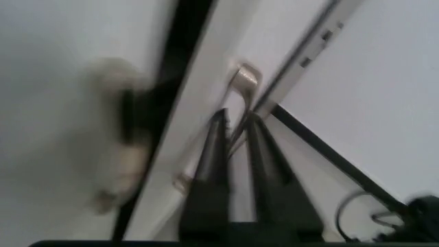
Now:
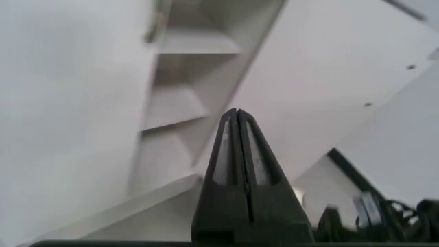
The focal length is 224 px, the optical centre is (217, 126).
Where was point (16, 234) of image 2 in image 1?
out of view
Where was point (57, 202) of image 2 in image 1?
out of view
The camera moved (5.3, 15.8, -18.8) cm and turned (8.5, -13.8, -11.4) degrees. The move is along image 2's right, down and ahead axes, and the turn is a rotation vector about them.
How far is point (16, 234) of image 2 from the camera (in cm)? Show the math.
Same point in image 1: out of view, so can't triangulate
Depth by eye ≈ 37.6 cm
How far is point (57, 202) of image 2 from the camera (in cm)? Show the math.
Same point in image 1: out of view, so can't triangulate
Depth by eye ≈ 39.4 cm
